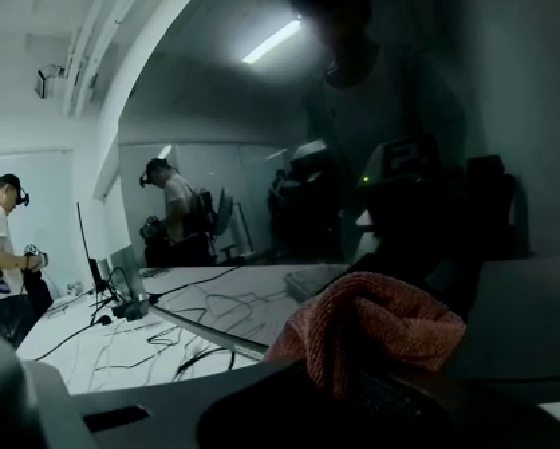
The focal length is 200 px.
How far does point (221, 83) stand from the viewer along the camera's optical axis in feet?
9.53

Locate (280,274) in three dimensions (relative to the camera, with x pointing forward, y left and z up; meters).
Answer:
(0.642, 0.001, -0.157)

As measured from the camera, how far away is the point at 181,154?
2.80 m

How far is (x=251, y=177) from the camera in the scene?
3.25 meters

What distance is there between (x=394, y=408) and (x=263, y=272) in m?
0.67

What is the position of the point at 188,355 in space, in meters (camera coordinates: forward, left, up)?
(0.353, 0.195, -0.247)

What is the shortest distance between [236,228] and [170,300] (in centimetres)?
237.1

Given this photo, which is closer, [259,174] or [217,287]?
[217,287]

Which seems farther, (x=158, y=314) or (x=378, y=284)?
(x=158, y=314)

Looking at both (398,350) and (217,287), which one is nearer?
(398,350)

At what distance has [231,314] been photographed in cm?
48.7

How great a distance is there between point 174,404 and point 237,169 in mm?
3308

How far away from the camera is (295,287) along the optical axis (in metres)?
0.49

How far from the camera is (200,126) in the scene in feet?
9.47

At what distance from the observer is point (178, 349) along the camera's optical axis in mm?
391

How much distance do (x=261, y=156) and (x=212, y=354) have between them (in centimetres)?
326.7

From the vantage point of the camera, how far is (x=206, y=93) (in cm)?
284.7

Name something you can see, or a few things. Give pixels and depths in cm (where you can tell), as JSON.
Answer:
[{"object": "screen", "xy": [555, 173]}, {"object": "bunched cloth", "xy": [366, 316], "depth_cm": 7.8}]
